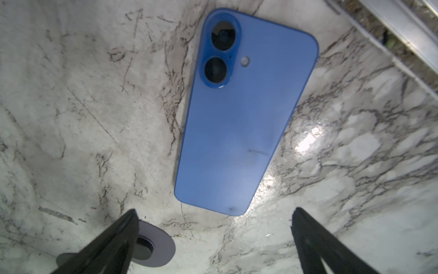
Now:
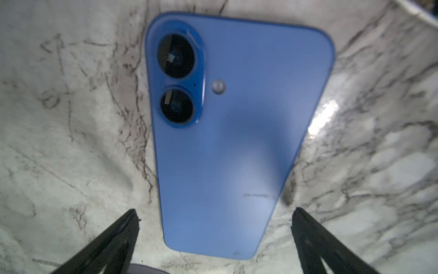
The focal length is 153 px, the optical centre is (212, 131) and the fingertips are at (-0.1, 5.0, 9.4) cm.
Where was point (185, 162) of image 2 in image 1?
[210, 116]
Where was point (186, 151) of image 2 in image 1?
[213, 107]
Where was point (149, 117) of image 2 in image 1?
[188, 79]
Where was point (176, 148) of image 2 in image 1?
[206, 104]
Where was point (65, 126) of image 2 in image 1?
[120, 78]
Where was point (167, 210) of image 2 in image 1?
[185, 160]
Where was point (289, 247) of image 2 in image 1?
[273, 211]
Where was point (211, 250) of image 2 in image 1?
[211, 203]
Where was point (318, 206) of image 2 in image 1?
[300, 171]
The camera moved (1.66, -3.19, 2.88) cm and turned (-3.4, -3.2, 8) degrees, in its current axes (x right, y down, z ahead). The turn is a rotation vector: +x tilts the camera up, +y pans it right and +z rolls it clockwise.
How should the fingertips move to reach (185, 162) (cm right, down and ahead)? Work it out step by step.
Match in image 1: (210, 116)
Lens distortion: small
With the camera's turn undone = (210, 116) rotated by (3.4, 3.2, -8) degrees = (216, 107)
Disparity in y = 107 - 162 = -55 px
Pixels from centre = 107 - 131 = -24 px
Depth = (focal length * move down - pixels from centre * move ahead) / disparity = (153 * (-3.19) - (-24) * 2.88) / (-55) = (-488.07 - (-69.12)) / (-55) = -418.95 / (-55) = 7.6 cm
Right of the camera: about -1.3 cm
Down from the camera: about 1.4 cm
From the fingertips = (right, down, depth) - fingertips = (-1.3, 1.4, 7.6) - (-0.1, 5.0, 9.4) = (-1.2, -3.6, -1.8) cm
Between the fingers? no
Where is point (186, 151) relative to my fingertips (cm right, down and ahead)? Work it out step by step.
Match in image 1: (213, 107)
Lens distortion: small, but non-square pixels can throw off triangulation
Depth: about 7.8 cm
Right of the camera = (x - centre x) * depth / focal length = (186 - 212) * 7.8 / 153 = -1.3 cm
Down from the camera = (y - centre y) * depth / focal length = (151 - 131) * 7.8 / 153 = 1.0 cm
From the fingertips = (right, down, depth) - fingertips = (-1.3, 1.0, 7.8) - (-0.1, 5.0, 9.4) = (-1.2, -4.0, -1.6) cm
Between the fingers? no
